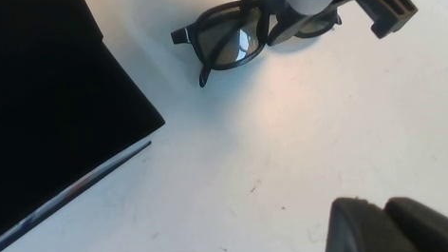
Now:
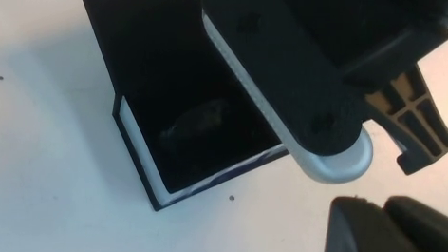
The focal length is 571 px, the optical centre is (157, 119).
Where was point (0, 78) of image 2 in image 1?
out of view
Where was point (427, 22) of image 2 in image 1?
moved
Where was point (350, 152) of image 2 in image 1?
moved
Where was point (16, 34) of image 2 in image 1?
out of view
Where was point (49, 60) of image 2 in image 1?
out of view
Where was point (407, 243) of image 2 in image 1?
on the gripper
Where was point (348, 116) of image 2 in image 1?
moved
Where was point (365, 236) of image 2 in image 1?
on the gripper
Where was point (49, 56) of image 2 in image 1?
out of view
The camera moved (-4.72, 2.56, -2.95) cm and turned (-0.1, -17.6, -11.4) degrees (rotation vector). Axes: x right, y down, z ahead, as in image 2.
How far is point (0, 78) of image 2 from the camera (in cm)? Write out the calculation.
Same point in image 1: out of view, so can't triangulate
Estimated depth: about 37.0 cm
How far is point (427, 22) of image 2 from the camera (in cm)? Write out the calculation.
Same point in image 1: it moved, so can't triangulate
Estimated depth: about 19.6 cm
